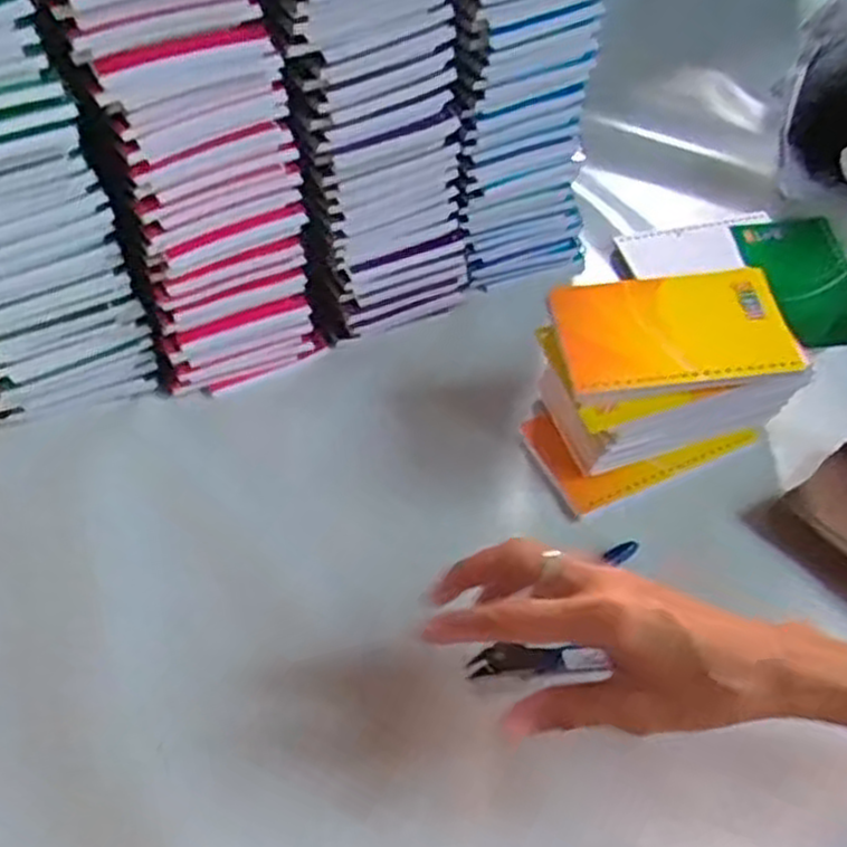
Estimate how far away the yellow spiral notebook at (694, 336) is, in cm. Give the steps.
Edges: (558, 347), (783, 320)
Actual span ≈ 12.8 cm
Span in the image = √((783 − 558)² + (347 − 320)²) = 227 px
Focal length ≈ 890 px
Distance from the camera = focal length × actual span ÷ span in the image = 890 × 12.8 ÷ 227 = 50.2 cm
